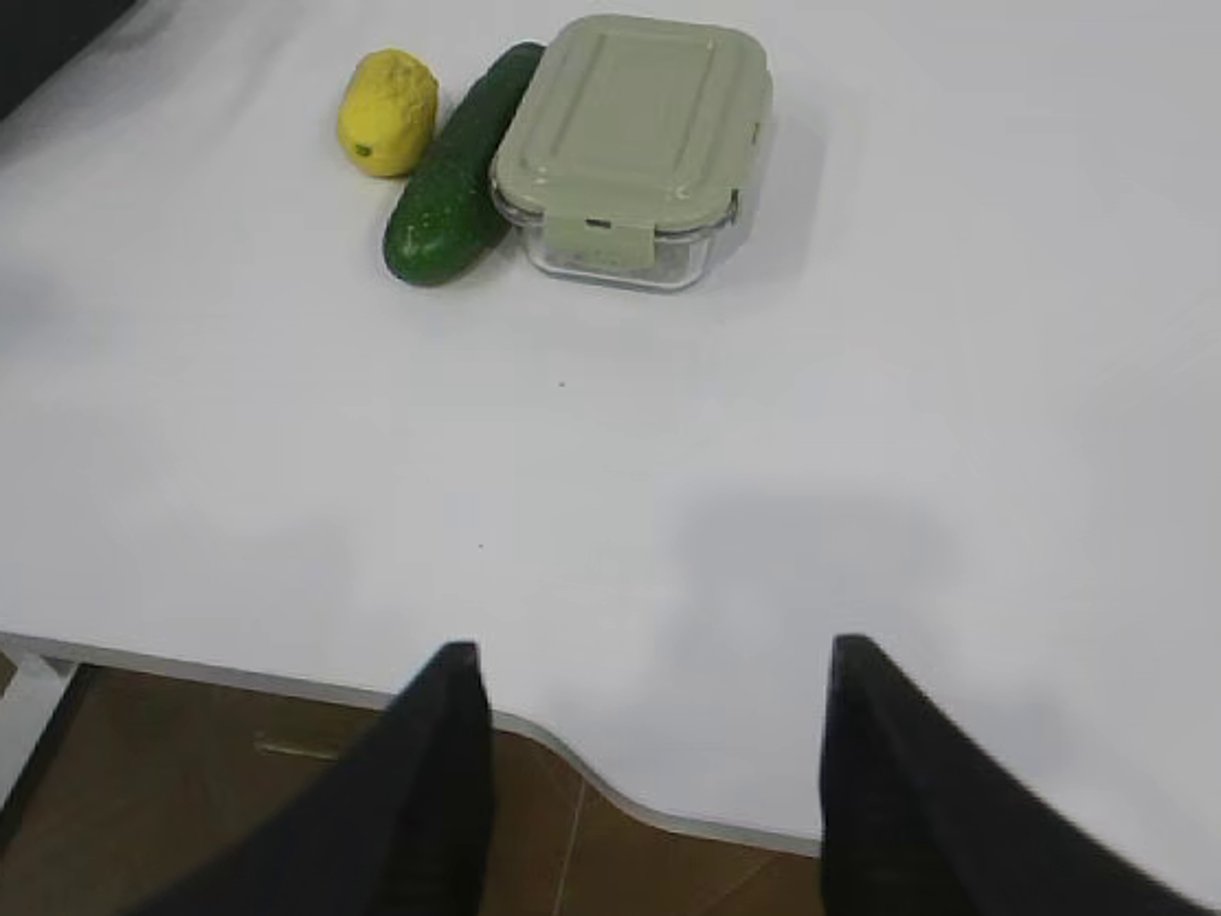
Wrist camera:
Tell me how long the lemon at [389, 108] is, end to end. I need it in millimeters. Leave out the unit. 60
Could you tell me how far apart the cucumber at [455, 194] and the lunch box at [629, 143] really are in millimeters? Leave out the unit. 80
